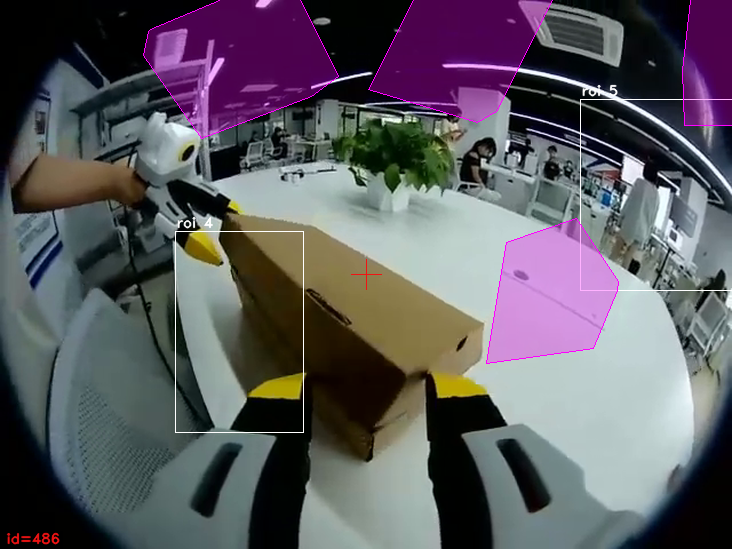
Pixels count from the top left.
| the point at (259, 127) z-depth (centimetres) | 509 |
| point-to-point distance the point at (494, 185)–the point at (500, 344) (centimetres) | 301 |
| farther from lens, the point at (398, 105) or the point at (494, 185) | point at (398, 105) |
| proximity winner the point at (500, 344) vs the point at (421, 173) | point at (500, 344) |
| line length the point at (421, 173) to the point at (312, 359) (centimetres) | 63 |
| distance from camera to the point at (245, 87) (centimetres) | 411 |
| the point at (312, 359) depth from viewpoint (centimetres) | 14 |
